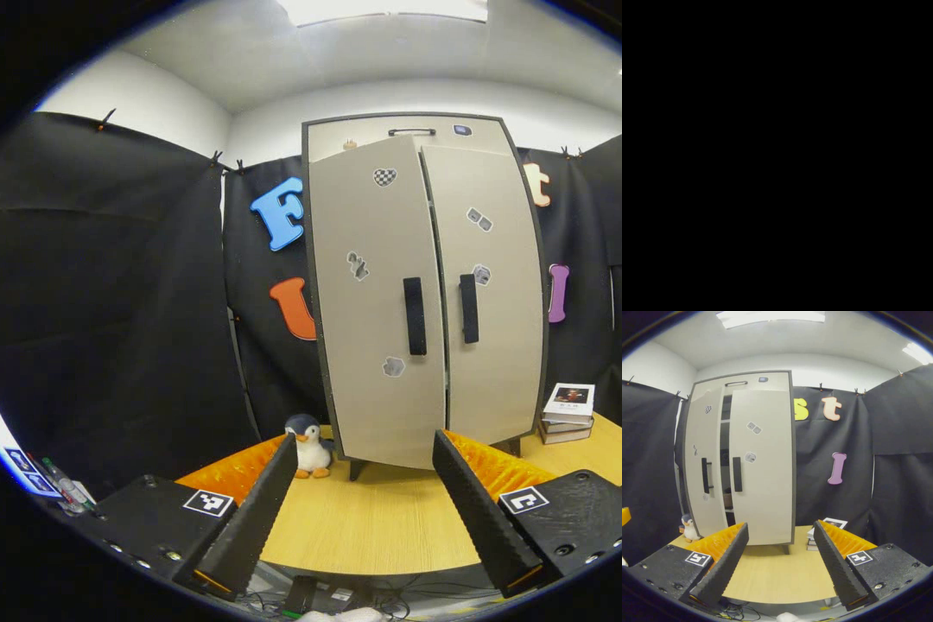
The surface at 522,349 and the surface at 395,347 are 10.8 inches apart.
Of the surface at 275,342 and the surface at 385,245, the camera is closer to the surface at 385,245.
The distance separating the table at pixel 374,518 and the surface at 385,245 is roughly 26.7 inches.
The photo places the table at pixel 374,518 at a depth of 17.8 inches.
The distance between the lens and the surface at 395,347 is 19.0 inches.
